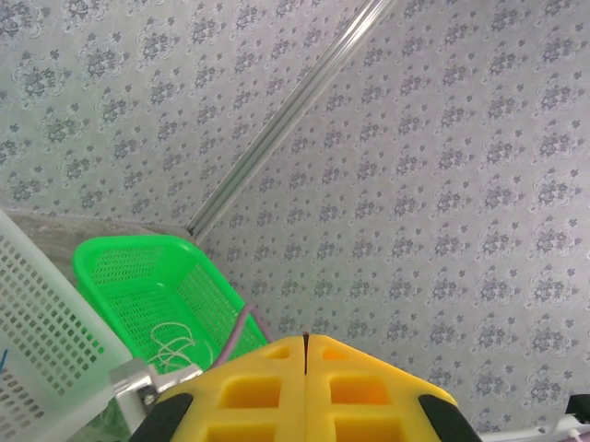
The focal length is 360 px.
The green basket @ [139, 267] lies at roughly 64.4 cm from the camera.
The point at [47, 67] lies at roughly 50.0 cm from the camera.
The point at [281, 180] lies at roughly 90.1 cm from the camera.
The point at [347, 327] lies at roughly 79.3 cm from the camera.
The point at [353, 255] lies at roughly 80.2 cm from the camera.
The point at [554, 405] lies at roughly 61.5 cm from the camera.
